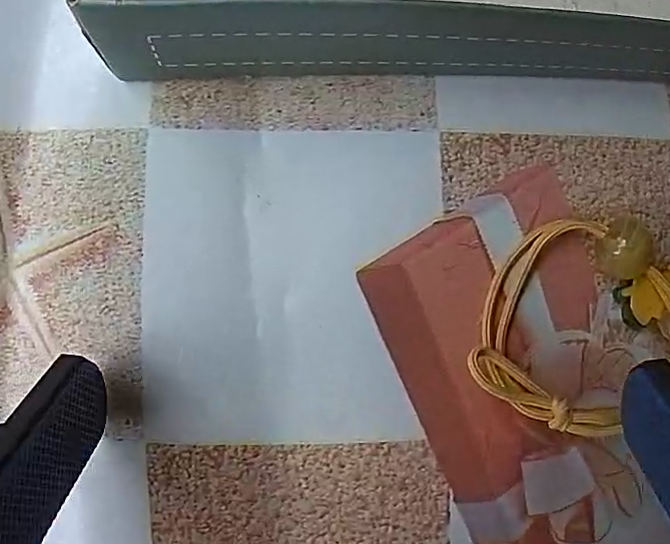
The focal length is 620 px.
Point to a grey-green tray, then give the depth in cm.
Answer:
(452, 48), 11.4 cm

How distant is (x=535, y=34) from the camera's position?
106 mm

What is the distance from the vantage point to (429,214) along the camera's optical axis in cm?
13.0

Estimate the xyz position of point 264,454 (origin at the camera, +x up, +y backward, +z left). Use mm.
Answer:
(-38, -124, 14)

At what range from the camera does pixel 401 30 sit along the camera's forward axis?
4.11 inches

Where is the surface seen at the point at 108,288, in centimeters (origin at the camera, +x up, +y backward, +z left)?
(-0.4, -12.2, 4.6)

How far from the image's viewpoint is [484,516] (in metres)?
0.127

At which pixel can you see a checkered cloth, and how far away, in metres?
[254,199], 0.127 metres

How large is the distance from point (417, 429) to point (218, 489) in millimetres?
43

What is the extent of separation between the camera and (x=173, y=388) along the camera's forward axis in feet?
0.400

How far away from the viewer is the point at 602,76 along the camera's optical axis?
0.434 ft

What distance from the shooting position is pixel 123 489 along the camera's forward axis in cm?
11.9

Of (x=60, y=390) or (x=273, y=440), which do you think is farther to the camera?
(x=273, y=440)

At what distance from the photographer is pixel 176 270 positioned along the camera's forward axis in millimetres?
124

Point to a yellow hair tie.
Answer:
(583, 335)

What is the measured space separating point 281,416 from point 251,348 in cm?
1.5

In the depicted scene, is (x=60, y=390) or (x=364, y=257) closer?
(x=60, y=390)

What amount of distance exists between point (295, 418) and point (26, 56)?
0.326 ft

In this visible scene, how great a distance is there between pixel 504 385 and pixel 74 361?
0.085 m
